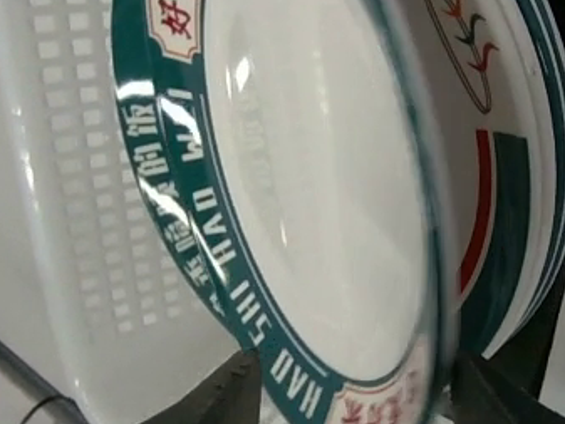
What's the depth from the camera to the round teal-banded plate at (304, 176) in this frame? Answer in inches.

About 9.8 inches.

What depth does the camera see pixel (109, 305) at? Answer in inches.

About 13.9 inches.

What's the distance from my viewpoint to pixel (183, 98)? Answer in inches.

About 11.2 inches.

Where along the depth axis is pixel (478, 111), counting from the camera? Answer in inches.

About 7.2 inches.

